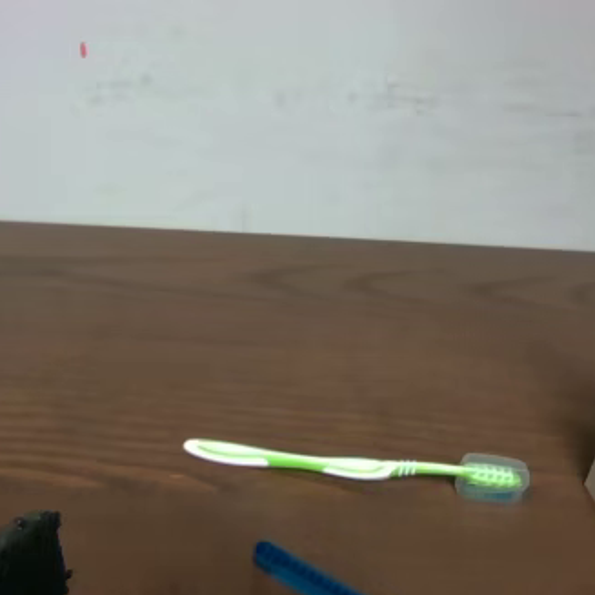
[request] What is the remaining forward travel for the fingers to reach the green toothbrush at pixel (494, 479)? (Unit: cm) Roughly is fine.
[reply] 18
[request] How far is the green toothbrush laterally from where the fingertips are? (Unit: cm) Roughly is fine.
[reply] 9 right
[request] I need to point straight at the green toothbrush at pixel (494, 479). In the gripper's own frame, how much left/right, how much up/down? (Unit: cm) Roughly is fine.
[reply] 9 right, 14 down
